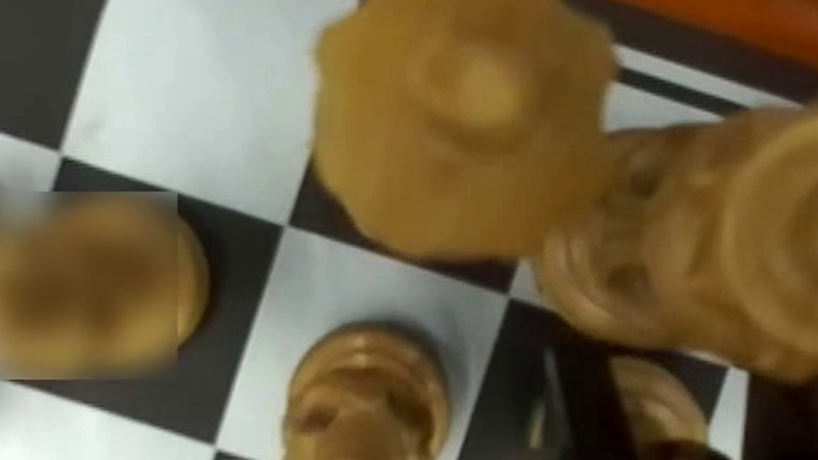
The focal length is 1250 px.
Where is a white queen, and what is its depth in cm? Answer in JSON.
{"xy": [777, 231], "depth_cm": 11.1}
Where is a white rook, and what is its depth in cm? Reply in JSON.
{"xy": [668, 407], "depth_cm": 20.2}
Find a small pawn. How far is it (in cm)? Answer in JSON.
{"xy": [376, 387], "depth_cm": 17.2}
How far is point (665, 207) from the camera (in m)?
0.125
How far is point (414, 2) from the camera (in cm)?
9.9
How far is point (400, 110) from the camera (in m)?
0.096
